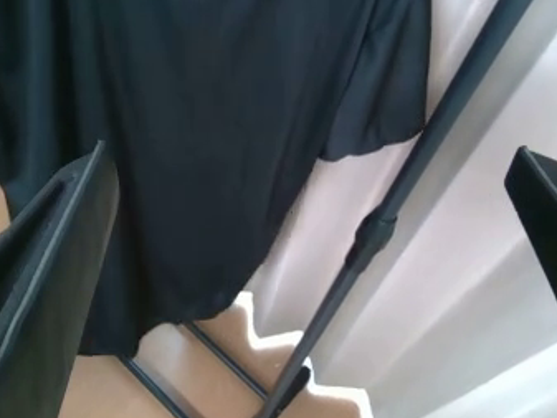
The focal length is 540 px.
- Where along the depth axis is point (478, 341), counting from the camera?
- 83.3 cm
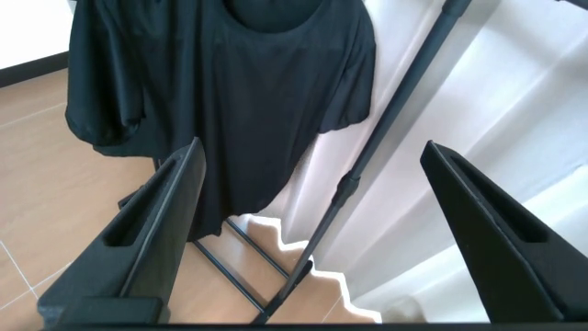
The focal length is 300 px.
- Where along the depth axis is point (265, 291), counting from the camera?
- 116.9 cm
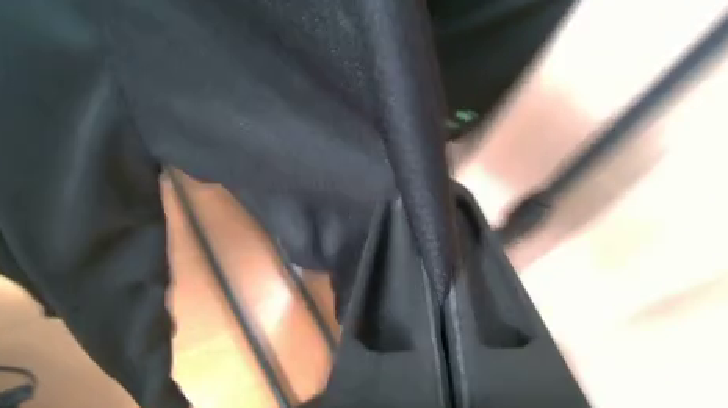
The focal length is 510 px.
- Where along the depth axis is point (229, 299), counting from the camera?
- 117.4 cm
